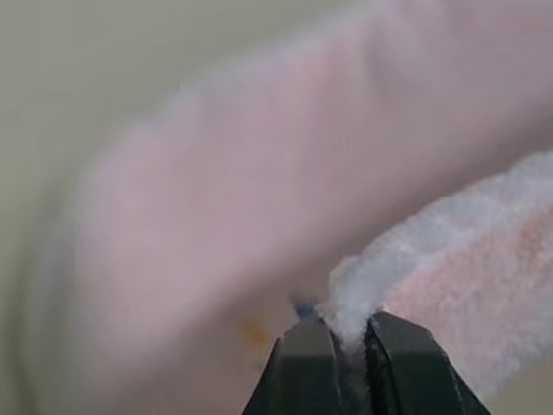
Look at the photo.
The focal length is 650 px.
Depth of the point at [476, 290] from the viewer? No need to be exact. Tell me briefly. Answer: Estimated at 112 mm.
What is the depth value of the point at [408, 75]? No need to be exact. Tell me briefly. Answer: Approximately 242 mm.
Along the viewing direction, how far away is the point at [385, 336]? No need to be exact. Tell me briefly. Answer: Maybe 81 mm.
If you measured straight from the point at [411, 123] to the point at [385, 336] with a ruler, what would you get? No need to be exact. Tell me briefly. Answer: Close to 156 mm.
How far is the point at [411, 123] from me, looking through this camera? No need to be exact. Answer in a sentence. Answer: The depth is 227 mm.
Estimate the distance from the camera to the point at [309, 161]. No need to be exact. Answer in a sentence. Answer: That's 217 mm.
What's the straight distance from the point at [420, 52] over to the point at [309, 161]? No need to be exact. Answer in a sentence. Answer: I'd say 68 mm.
